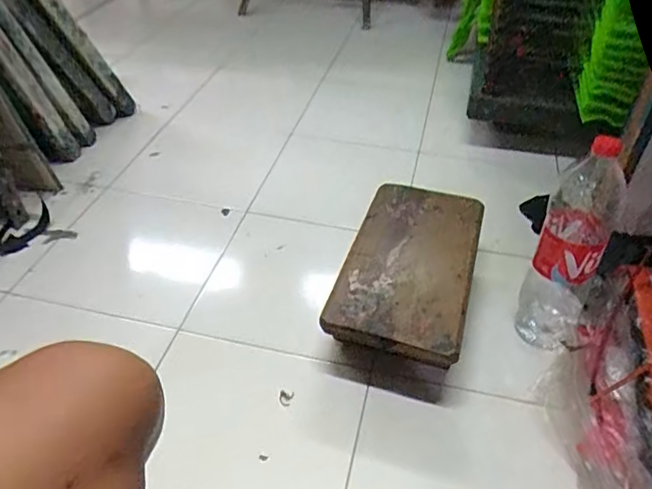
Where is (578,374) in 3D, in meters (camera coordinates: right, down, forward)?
(0.328, 0.169, 0.698)

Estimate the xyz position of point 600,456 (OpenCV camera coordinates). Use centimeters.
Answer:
(31.3, 24.2, 61.4)

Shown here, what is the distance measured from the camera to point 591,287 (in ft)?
2.518

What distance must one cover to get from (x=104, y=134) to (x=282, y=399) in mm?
801

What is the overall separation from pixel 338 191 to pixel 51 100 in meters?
0.790

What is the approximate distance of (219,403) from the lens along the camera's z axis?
2.369 ft

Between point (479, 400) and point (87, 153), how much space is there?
3.124 ft

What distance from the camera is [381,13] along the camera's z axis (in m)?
1.633

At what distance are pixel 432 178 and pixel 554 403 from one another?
58.4 centimetres

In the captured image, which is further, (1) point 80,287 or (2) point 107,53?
(2) point 107,53

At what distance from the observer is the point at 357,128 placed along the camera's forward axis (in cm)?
150.4

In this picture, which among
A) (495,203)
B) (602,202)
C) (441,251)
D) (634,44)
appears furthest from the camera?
(495,203)

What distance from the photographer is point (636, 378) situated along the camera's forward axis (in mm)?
670

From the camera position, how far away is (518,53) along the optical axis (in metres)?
1.017

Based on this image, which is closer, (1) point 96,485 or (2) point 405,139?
(1) point 96,485

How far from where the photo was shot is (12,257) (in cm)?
94.3

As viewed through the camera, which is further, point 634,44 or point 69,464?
point 634,44

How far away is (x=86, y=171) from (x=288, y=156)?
19.05 inches

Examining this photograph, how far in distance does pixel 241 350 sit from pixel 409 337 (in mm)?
257

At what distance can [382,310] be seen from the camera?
0.709 meters

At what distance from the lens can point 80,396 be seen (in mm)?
351

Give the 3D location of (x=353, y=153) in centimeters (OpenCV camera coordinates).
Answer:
(7.8, -26.0, 152.7)

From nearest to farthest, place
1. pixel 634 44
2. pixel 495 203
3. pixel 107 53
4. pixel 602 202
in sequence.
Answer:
pixel 602 202, pixel 634 44, pixel 495 203, pixel 107 53
